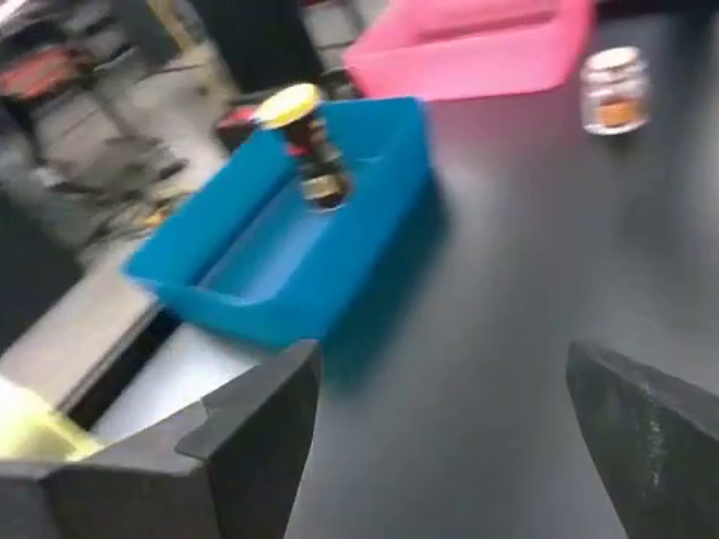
Which direction word would guide someone correctly about where the yellow lid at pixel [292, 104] is relative to the spice jar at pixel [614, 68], left or right?

Left.

If the gripper's lateral error is its position minus the spice jar's, with leftward positive in the camera view, is that error negative or positive?

Positive.

